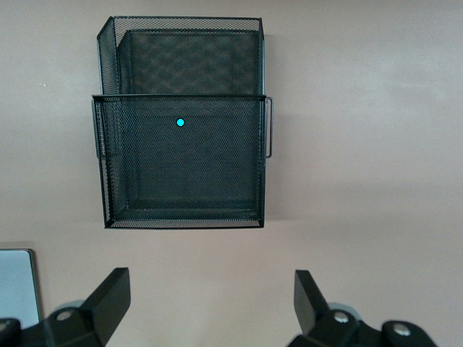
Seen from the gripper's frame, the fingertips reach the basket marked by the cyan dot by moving 0.09 m left, 0.12 m up and 0.39 m forward.
